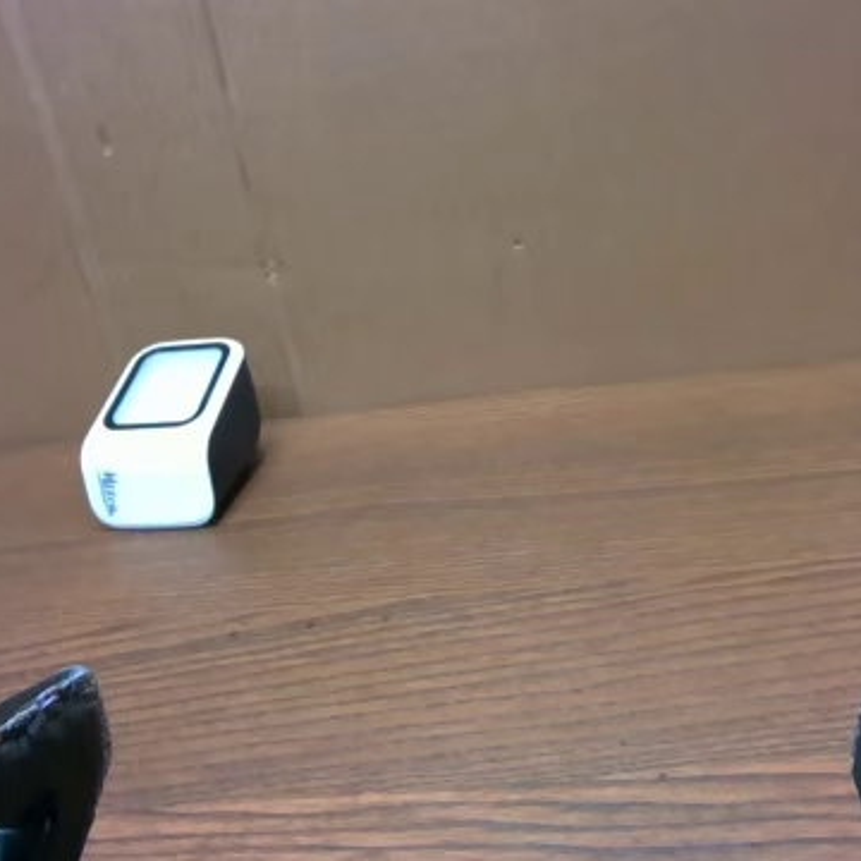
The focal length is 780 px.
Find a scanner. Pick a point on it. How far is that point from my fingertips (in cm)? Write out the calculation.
Where the fingertips would meet: pixel (474, 712), depth ≈ 9.5 cm
Scanner: pixel (166, 431), depth ≈ 49.3 cm
Forward = object depth - fingertip depth = 49.3 - 9.5 = 39.8 cm
Right of the fingertips ≈ -19.7 cm
Down from the fingertips ≈ -3.2 cm
Distance = √(forward² + right² + down²) = √(39.8² + (-19.7)² + (-3.2)²) = 44.5 cm
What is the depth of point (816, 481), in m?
0.456
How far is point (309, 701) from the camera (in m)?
0.349
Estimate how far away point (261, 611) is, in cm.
41.4
